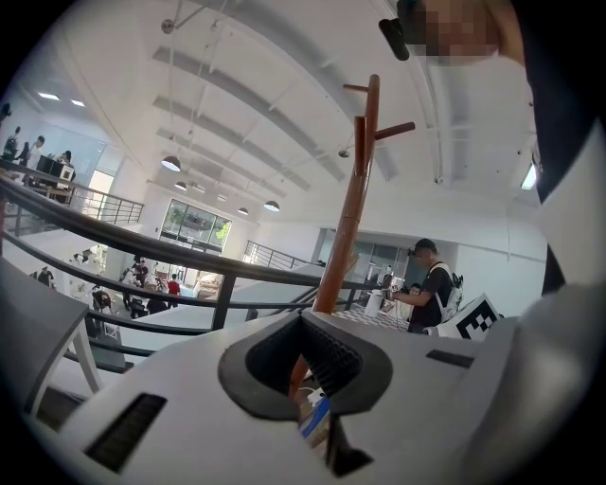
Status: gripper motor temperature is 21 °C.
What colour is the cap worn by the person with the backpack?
The cap is black.
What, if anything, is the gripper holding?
The gripper doesn't appear to be holding anything.
Report the depth value at point (429, 204).
About 2.42 metres.
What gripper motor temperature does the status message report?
The reported gripper motor temperature is 21 °C.
Depth to the coat rack at (355, 207), please.
About 0.21 metres.
From the viewpoint of this shot, is point (206, 223) under 2.3 metres away?
No.
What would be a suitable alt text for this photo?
A fisheye view from a gripper on an upper level of a bright hall, with a wooden stand, a dark railing and people in the background.
